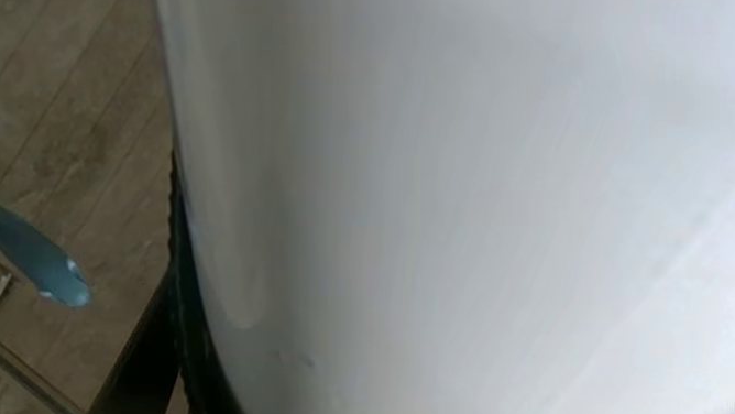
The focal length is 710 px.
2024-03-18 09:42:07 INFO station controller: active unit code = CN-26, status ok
Along the camera's depth axis, how much farther is the spot at pixel (66, 122) than the spot at (14, 238)? 48.5 centimetres
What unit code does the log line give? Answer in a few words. CN-26
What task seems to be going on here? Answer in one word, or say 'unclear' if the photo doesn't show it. Unclear
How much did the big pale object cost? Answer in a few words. Can't tell from the photo.
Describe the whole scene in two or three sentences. A large, smooth, whitish surface with a curved left edge fills most of the view, with something dark and ridged along that edge. To the left is a brownish surface with diagonal lines, and a blue-grey object with a rounded end reaches in from the left side. The picture is rather blurry.
